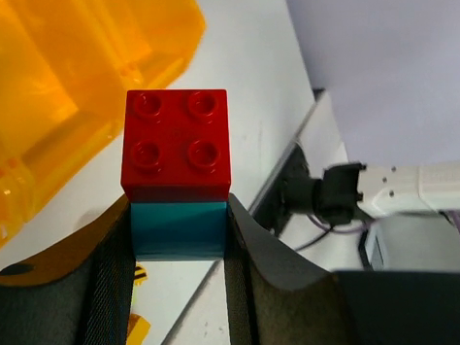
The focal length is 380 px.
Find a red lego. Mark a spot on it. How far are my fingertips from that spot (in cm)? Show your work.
Where the fingertips would meet: pixel (180, 198), depth ≈ 14.9 cm
Red lego: pixel (176, 133), depth ≈ 11.1 cm
Forward = object depth - fingertip depth = 11.1 - 14.9 = -3.8 cm
Right of the fingertips ≈ 0.0 cm
Down from the fingertips ≈ -2.3 cm
Distance = √(forward² + right² + down²) = √((-3.8)² + 0.0² + (-2.3)²) = 4.4 cm
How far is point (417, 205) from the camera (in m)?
0.487
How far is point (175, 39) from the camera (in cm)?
39.7
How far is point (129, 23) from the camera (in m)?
0.398
